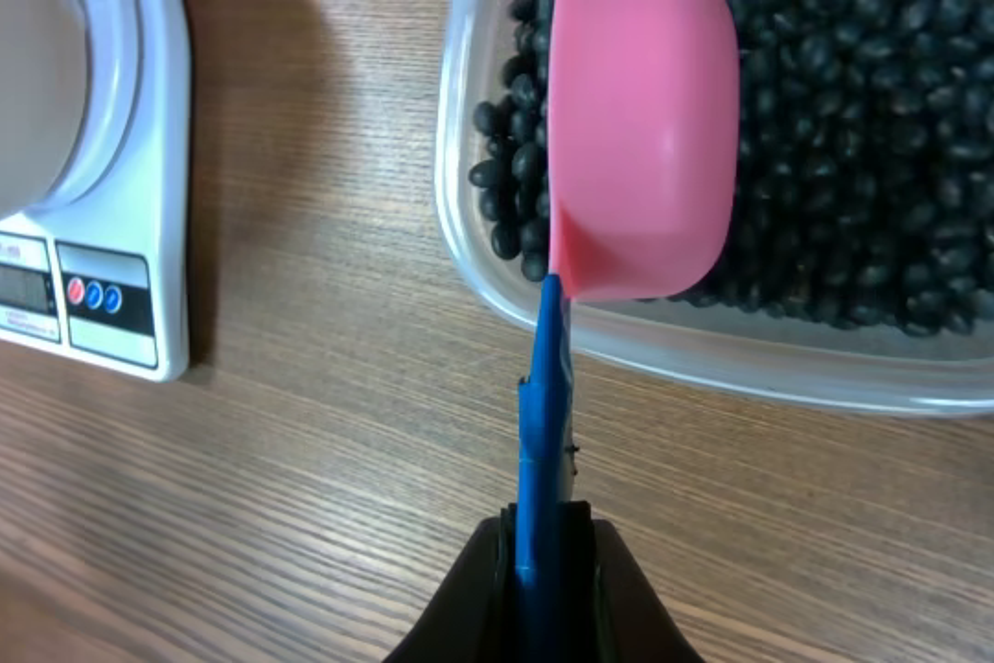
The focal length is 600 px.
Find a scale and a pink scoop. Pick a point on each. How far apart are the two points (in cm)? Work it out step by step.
Scale: pixel (80, 284), depth: about 29.1 cm
Pink scoop: pixel (643, 65), depth: about 10.5 cm
Offset across the image: about 24.9 cm
Depth offset = 29.1 - 10.5 = 18.6 cm
Total distance = sqrt(offset across the image^2 + depth offset^2) = sqrt(24.9^2 + 18.6^2) = 31.1 cm
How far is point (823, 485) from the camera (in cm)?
19.7
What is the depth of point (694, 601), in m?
0.217
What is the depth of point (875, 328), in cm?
15.4
